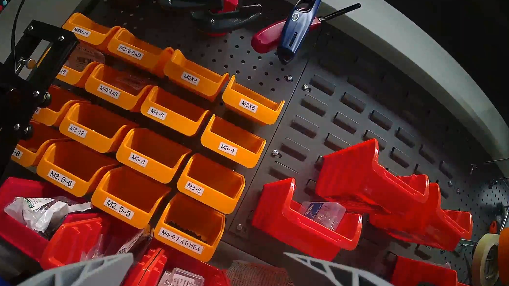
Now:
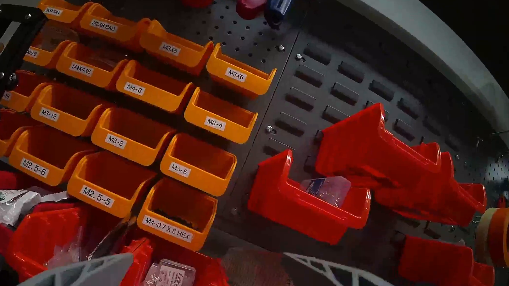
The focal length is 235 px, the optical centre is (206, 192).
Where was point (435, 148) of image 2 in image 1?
[424, 180]
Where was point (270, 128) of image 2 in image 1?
[276, 152]
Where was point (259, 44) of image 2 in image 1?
[269, 74]
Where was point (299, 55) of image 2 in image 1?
[306, 85]
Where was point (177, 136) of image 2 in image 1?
[193, 157]
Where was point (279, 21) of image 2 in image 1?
[290, 58]
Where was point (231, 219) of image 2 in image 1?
[237, 234]
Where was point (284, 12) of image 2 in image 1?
[294, 50]
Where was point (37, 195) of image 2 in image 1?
[65, 205]
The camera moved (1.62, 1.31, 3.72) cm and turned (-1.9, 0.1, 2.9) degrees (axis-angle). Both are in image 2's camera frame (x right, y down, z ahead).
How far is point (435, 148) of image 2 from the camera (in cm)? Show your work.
Same point in image 1: (424, 180)
Lens distortion: too large to triangulate
Estimated depth ≈ 24.6 cm
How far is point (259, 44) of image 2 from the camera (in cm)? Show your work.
Same point in image 1: (269, 74)
Lens distortion: too large to triangulate
Estimated depth ≈ 39.8 cm
